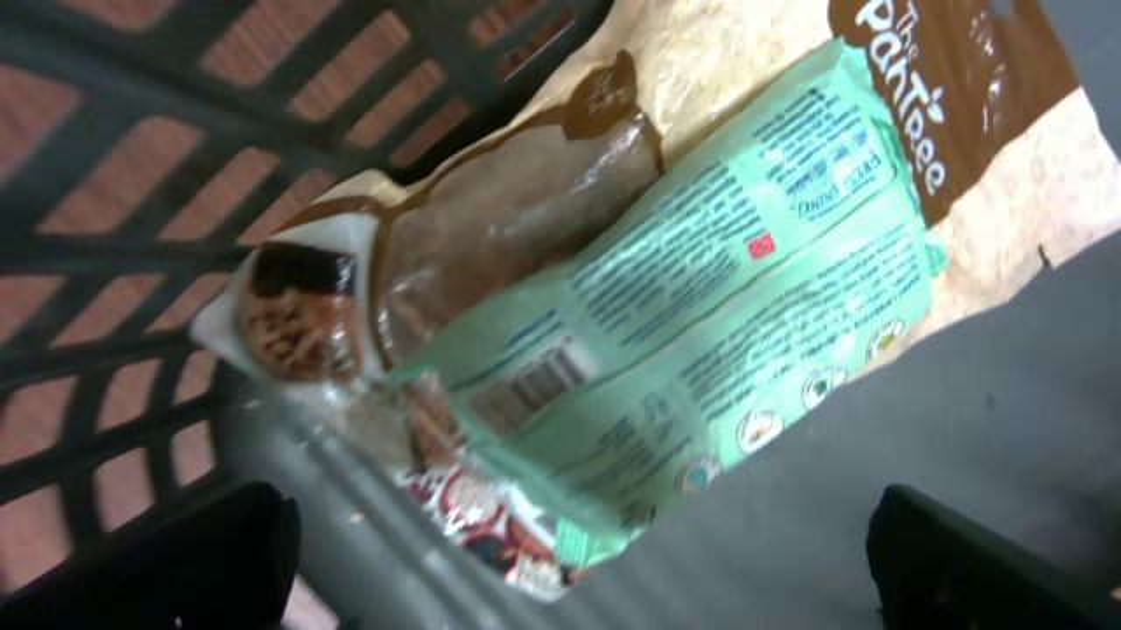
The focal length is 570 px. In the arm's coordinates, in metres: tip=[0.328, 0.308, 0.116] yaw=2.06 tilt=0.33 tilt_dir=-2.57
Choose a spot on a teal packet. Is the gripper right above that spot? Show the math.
Teal packet: at (636, 366)
Going straight down, the gripper lands at: (562, 446)
Offset right in the picture ≈ 0.016 m
Offset up in the picture ≈ 0.019 m
Picture right, in the arm's axes = (cos(yaw), sin(yaw)) = (cos(2.06), sin(2.06)) = (-0.470, 0.883)
Picture up, in the arm's axes = (-sin(yaw), cos(yaw)) = (-0.883, -0.470)
Move = offset right × picture right + offset up × picture up = 0.016 × (-0.470, 0.883) + 0.019 × (-0.883, -0.470) = (-0.024, 0.005) m
Goal = tip + move = (0.328, 0.308) + (-0.024, 0.005) = (0.304, 0.313) m
Length of the move = √((-0.024)² + 0.005²) = 0.025 m
Lined up (within 0.02 m)? 0.025 ≥ 0.02, so no
